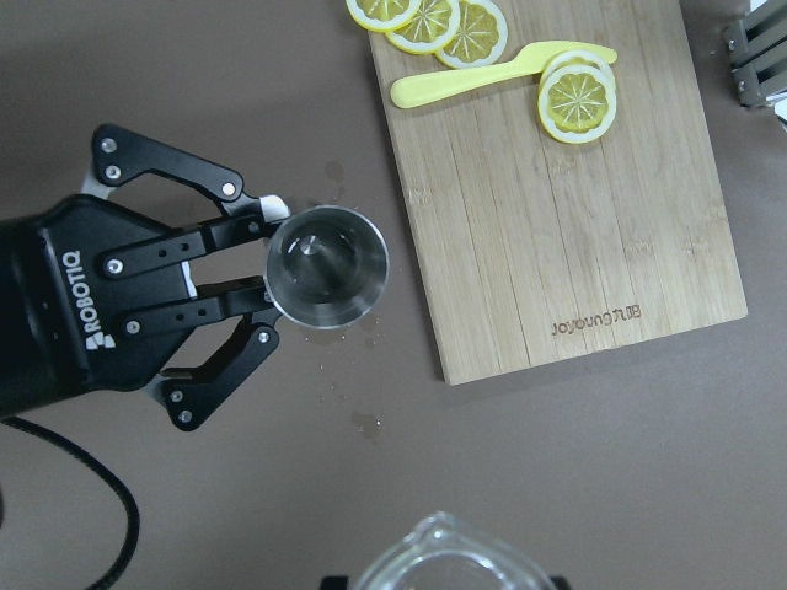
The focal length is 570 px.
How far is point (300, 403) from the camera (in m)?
0.43
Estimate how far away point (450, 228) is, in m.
0.42
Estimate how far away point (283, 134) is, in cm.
43.4
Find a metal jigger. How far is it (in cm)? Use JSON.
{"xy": [326, 269], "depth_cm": 23.6}
